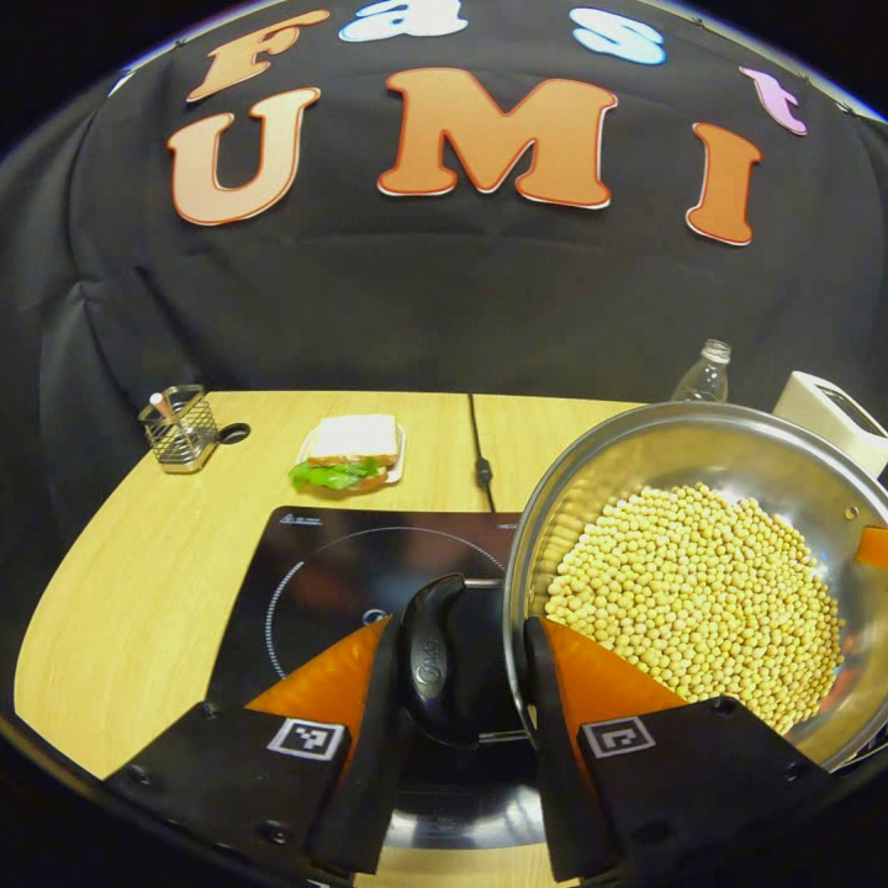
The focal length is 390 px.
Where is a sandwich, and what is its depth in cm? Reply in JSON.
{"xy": [350, 454], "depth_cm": 44.8}
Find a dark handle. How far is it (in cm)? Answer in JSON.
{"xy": [422, 637], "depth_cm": 12.0}
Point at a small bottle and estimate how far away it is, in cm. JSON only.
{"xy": [701, 386], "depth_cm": 36.1}
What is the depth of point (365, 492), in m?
0.46
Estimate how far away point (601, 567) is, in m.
0.20
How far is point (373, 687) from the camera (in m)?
0.09
